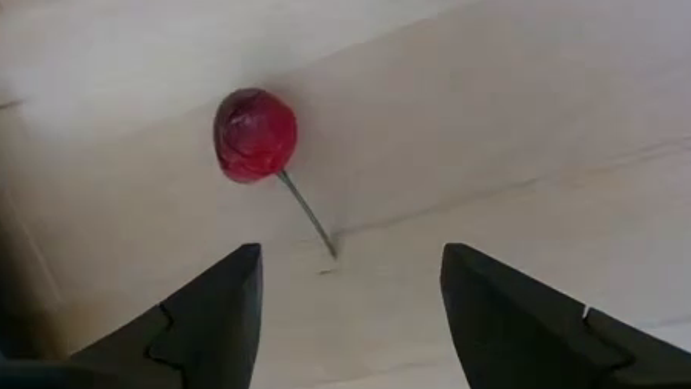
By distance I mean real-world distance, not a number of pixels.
Q: Between the spot at 344,126 and the spot at 498,179, what's the distance?
A: 0.044 m
Q: Between the spot at 423,379 and the spot at 46,306, what's the distance?
A: 0.129 m
Q: Between the spot at 258,99 and the spot at 287,145, what's the distance?
A: 0.014 m
Q: The spot at 347,328 closer than 0.4 m to the lens? Write 1 for yes and 0 for no.
A: 1
